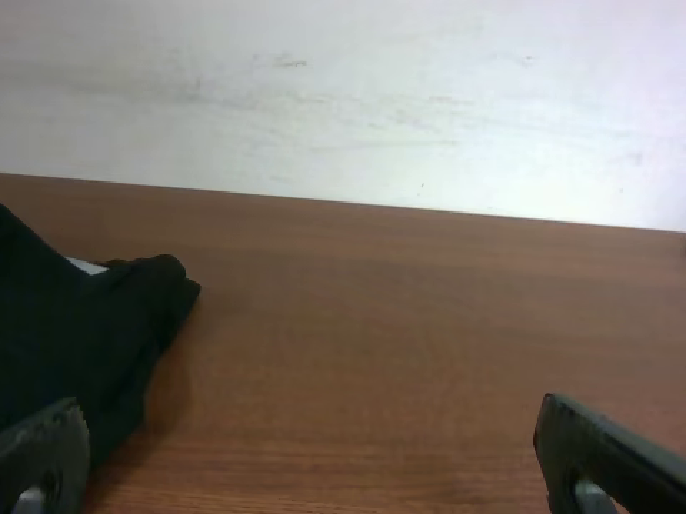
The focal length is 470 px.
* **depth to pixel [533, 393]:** 36 centimeters
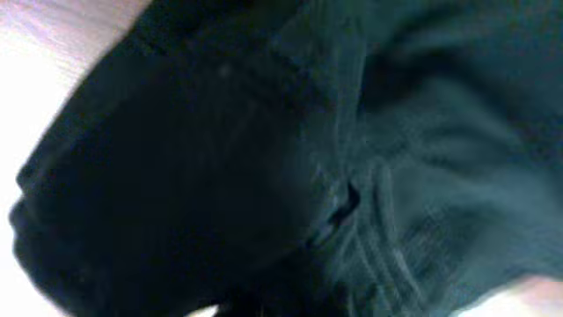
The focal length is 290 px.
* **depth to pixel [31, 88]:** 10 centimeters
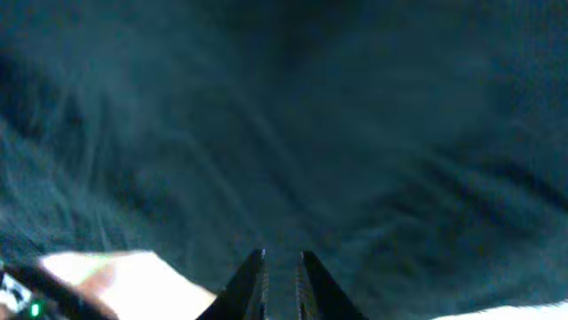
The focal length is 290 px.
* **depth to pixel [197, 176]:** 22 centimeters
